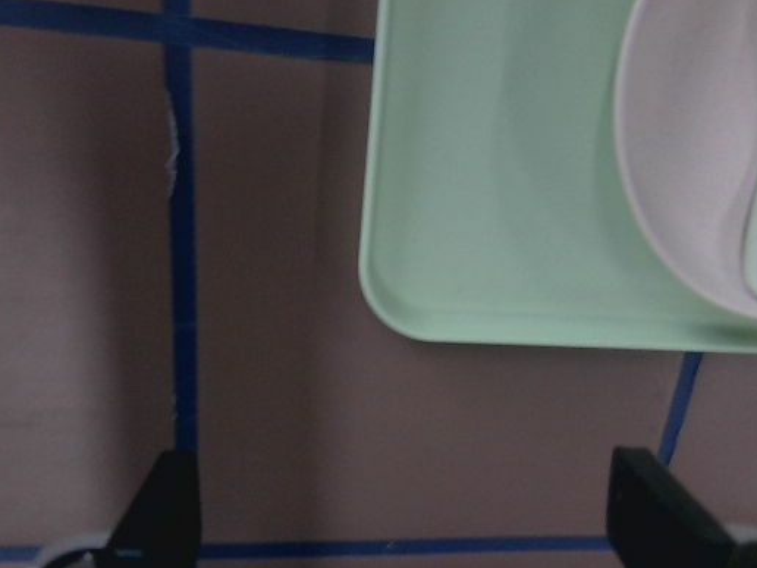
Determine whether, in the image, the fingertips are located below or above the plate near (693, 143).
below
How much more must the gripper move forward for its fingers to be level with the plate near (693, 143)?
15.3 cm
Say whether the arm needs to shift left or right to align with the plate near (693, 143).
right
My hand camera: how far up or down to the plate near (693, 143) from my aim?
up: 7.6 cm
